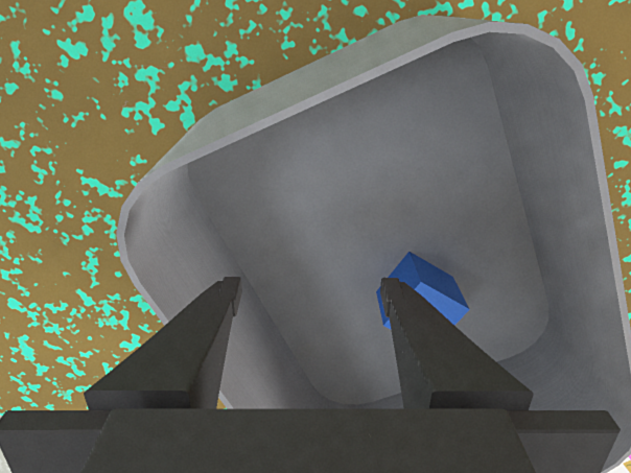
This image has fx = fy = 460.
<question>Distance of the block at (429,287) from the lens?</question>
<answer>approx. 23.2cm</answer>
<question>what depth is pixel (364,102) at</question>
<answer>approx. 22.2cm</answer>
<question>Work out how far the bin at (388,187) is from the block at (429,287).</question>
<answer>approx. 5.6cm</answer>
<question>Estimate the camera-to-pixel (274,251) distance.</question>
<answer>approx. 25.9cm</answer>
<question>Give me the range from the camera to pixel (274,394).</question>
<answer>approx. 24.0cm</answer>
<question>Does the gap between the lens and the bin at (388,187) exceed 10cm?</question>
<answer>yes</answer>
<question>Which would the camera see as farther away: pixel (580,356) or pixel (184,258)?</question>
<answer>pixel (580,356)</answer>
